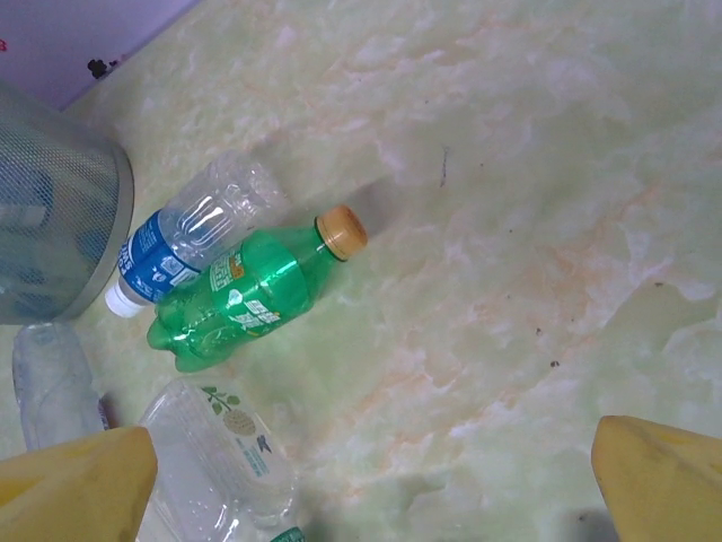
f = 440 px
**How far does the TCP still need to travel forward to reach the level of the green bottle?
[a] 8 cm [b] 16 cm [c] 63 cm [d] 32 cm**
b

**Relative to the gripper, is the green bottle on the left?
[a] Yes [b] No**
a

